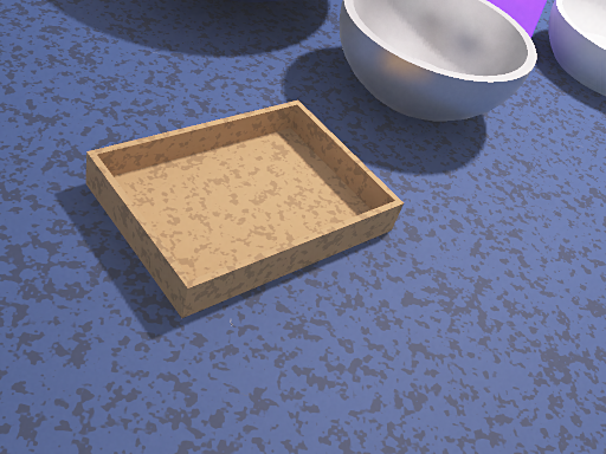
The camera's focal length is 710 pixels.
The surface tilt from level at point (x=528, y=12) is 0°.
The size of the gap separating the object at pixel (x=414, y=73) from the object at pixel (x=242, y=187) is 3.9 centimeters.
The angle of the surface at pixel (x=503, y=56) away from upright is 17°.
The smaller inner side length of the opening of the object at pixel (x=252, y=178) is 7.1 centimeters.
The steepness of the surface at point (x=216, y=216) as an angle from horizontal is 0°.
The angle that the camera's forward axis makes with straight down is 47°.
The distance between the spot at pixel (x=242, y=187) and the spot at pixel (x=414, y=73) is 10.0 centimeters.
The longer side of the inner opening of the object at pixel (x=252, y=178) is 10.1 centimeters.
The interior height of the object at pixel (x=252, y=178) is 1.4 centimeters.
